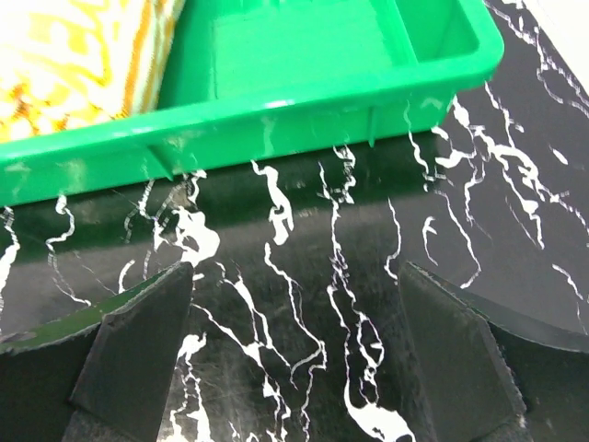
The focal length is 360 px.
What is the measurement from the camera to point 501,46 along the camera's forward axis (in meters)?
0.168

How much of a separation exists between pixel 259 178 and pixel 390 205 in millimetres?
83

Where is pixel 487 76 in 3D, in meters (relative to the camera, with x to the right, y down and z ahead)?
(0.090, -0.071, 0.170)

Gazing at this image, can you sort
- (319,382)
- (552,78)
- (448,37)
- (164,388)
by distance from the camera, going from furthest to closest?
(552,78) > (448,37) > (319,382) > (164,388)

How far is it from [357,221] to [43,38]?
18.1 centimetres

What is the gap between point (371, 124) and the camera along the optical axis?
20.3cm

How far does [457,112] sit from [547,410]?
206 millimetres

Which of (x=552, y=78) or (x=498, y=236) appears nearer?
(x=498, y=236)

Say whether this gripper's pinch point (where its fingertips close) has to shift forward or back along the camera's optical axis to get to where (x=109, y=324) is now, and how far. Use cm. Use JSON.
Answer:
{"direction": "back", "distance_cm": 6.4}

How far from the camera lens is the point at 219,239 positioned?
214mm

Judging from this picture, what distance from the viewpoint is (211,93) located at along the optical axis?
0.260 metres

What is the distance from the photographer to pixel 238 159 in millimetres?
223

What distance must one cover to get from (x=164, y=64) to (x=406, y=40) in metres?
0.173

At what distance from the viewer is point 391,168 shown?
22.0 centimetres

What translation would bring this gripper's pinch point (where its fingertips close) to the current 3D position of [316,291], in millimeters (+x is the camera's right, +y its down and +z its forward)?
(11, 17, 46)

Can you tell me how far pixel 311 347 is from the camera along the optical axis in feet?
0.605

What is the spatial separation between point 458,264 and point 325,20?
209 mm

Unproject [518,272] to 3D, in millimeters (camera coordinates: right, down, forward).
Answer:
(116, 25, 187)

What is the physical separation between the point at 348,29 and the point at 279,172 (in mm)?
131

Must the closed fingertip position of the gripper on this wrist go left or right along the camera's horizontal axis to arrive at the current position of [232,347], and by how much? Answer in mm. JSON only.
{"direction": "left", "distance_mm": 33}

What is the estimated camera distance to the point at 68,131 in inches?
7.04

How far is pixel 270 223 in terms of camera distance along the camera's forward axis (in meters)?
0.215

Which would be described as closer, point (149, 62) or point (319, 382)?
point (319, 382)

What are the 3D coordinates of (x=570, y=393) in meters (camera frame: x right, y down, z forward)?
(0.043, 0.027, 0.057)

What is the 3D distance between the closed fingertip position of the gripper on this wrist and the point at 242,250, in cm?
6.8

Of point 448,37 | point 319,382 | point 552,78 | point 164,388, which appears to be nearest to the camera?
point 164,388

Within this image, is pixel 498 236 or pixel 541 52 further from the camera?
pixel 541 52
